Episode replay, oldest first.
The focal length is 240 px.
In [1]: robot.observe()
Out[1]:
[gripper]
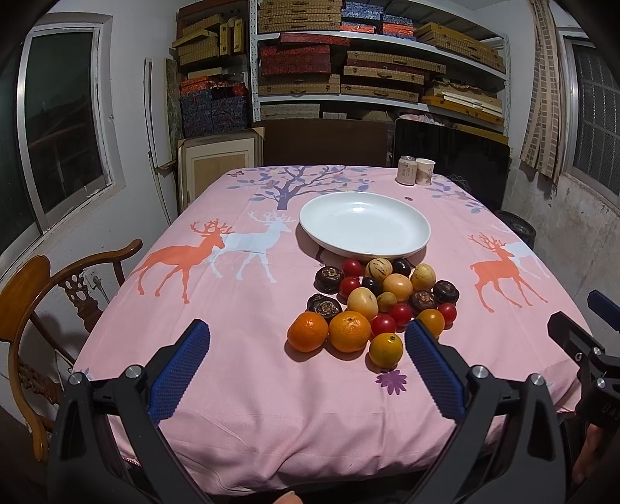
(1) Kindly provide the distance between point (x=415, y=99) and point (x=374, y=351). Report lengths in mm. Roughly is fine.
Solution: 1663 mm
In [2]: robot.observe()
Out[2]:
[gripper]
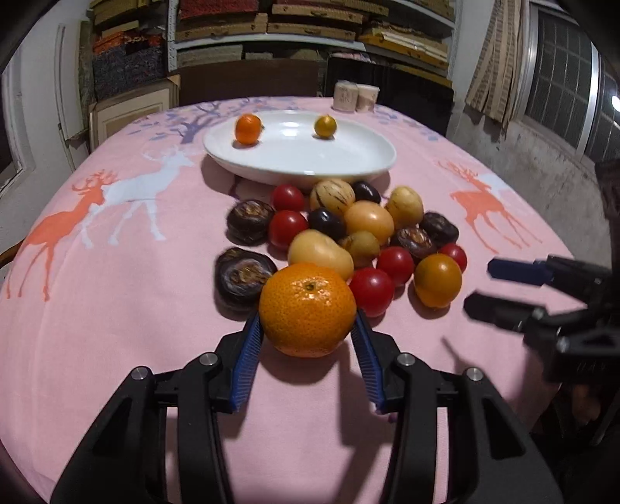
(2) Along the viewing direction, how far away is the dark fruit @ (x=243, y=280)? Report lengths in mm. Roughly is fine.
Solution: 138 mm
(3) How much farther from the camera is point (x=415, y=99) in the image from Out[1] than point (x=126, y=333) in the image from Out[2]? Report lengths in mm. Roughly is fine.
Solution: 1113 mm
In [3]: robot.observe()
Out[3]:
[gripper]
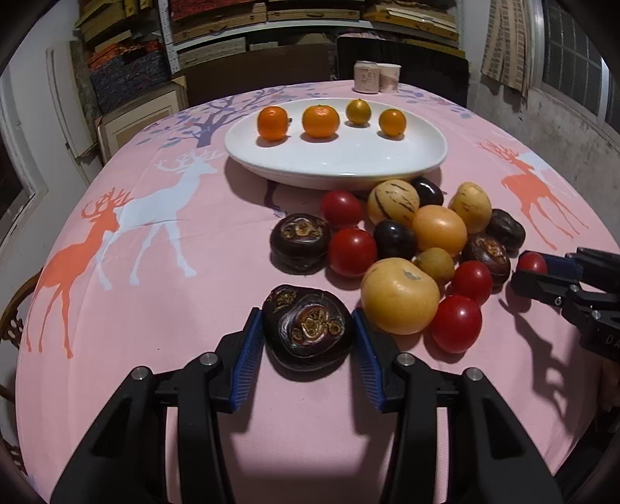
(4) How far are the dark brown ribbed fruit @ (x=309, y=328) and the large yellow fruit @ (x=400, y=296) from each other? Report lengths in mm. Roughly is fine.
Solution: 45 mm
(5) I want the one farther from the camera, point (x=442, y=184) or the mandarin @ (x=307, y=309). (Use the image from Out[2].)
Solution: point (x=442, y=184)
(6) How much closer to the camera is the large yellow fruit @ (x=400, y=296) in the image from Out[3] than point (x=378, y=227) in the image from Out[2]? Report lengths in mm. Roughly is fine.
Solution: 83 mm
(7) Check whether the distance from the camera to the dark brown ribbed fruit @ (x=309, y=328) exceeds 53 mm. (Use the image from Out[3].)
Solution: yes
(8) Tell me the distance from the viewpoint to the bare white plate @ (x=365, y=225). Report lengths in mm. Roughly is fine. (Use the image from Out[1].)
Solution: 476 mm
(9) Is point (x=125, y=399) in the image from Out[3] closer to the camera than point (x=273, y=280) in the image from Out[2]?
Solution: yes
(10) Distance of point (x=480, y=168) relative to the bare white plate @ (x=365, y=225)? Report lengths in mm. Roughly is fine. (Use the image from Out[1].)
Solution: 1539 mm
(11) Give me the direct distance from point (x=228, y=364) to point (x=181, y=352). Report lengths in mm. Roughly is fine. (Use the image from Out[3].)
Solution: 65 mm
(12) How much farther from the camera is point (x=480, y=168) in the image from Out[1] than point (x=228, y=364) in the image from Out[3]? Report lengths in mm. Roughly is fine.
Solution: 1241 mm
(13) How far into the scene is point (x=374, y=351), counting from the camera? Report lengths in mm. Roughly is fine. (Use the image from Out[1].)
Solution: 226 mm
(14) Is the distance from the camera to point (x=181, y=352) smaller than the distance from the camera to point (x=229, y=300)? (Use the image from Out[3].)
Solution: yes
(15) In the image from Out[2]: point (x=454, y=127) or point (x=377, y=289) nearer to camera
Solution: point (x=377, y=289)
